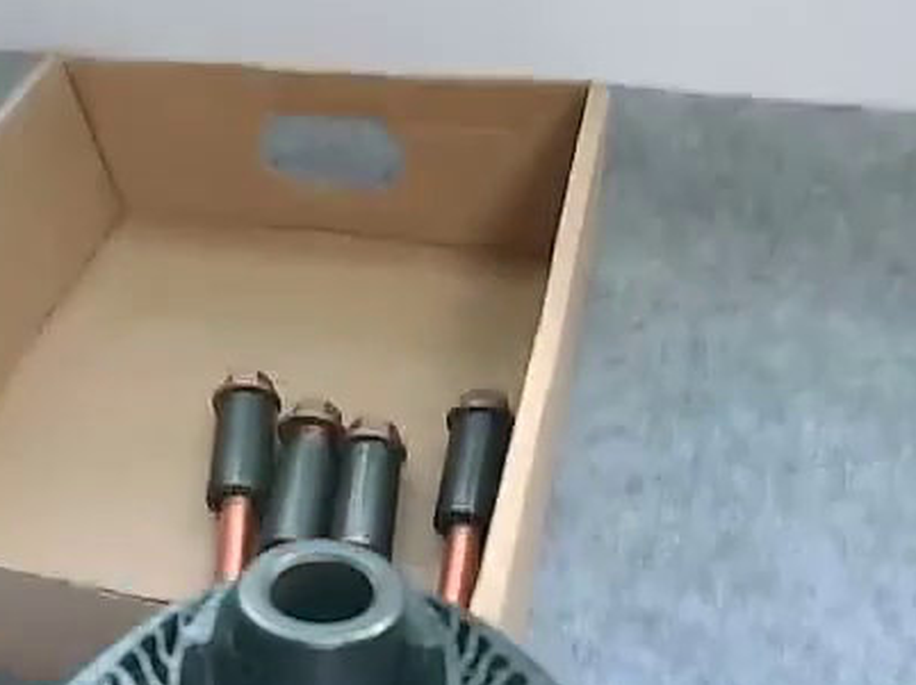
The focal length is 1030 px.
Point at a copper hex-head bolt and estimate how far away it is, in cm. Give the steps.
Position in the image: (244, 442)
Endpoints: (210, 474), (272, 477)
Apparent span = √((272 - 210)² + (477 - 474)²) = 62 px
True span ≈ 1.7 cm
Depth = focal length · true span / apparent span = 1030 · 1.7 / 62 = 28.2 cm
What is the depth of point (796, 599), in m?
0.260
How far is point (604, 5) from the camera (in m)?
0.392
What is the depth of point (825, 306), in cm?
32.2
